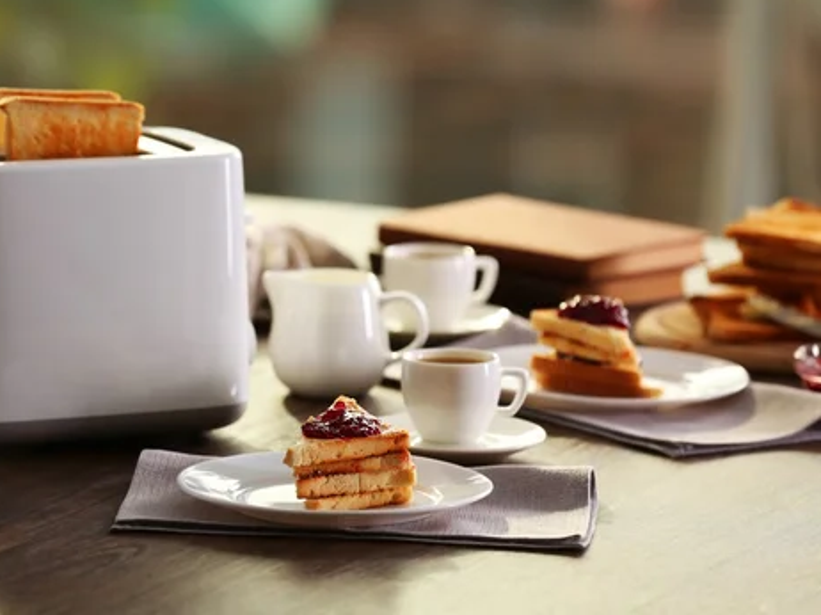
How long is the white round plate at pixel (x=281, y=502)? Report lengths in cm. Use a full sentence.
At its longest, the white round plate at pixel (x=281, y=502) measures roughly 20.7 centimetres.

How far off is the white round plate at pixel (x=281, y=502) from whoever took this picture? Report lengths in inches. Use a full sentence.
Relative to the camera, the white round plate at pixel (x=281, y=502) sits at a depth of 76.6 inches.

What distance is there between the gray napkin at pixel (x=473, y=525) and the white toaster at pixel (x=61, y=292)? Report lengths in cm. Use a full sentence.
distance from the gray napkin at pixel (x=473, y=525) to the white toaster at pixel (x=61, y=292) is roughly 35.3 centimetres

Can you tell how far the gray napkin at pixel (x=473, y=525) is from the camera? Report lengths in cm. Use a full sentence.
From where the picture was taken, the gray napkin at pixel (x=473, y=525) is about 193.0 centimetres away.

